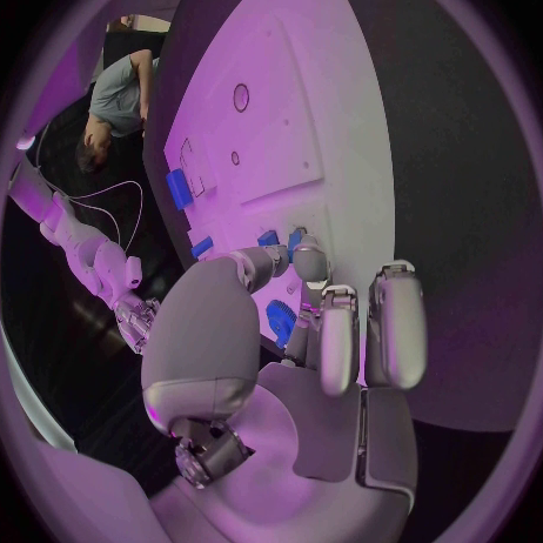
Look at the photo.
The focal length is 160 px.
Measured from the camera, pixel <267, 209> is 16 centimetres away.
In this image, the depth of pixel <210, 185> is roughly 20 centimetres.
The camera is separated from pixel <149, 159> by 39 centimetres.
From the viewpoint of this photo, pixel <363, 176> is 9 centimetres away.
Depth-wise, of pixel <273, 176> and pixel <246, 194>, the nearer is pixel <273, 176>.
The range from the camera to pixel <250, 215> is 18 centimetres.
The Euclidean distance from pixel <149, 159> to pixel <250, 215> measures 48 centimetres.
